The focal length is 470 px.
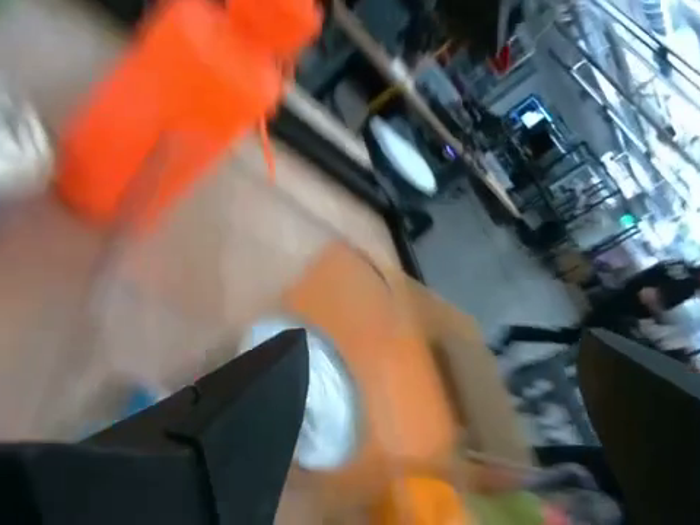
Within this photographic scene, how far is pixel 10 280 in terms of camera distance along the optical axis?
239mm

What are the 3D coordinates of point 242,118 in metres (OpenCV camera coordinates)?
(-0.060, -0.081, 0.271)

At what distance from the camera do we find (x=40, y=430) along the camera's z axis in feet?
0.69

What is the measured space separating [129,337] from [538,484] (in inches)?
14.05

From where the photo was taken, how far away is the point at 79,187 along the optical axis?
0.29m

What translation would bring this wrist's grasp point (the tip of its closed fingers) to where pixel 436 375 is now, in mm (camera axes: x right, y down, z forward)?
(81, 113, 434)

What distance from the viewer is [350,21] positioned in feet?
6.56

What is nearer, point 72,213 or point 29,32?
point 72,213

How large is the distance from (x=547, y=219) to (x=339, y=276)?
16.019 feet

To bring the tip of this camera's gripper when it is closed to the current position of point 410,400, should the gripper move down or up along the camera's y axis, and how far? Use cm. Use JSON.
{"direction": "down", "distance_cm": 11.8}

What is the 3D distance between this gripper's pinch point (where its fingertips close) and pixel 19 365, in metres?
0.20

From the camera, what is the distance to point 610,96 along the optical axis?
15.196 feet

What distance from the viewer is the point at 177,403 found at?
71mm

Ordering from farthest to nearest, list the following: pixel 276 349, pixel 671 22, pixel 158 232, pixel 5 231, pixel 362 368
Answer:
pixel 671 22
pixel 362 368
pixel 158 232
pixel 5 231
pixel 276 349

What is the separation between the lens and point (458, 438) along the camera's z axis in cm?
49.6

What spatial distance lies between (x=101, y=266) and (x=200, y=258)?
0.08 meters

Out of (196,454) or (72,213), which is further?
(72,213)

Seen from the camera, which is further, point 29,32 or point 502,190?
point 502,190

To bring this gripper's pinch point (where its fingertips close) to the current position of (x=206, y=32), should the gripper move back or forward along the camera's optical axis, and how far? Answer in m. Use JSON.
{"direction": "forward", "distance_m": 0.141}

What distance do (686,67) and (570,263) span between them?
2.19 metres

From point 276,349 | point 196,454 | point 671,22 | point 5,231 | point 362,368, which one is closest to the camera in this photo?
point 196,454

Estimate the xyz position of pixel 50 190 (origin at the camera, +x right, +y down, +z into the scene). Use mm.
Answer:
(-171, -41, 285)

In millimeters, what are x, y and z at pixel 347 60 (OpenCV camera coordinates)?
(-6, -1037, 2420)

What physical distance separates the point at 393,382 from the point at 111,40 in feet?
1.29

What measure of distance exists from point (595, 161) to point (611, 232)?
76.4cm

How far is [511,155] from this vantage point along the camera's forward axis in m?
4.90

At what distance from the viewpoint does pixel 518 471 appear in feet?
1.30
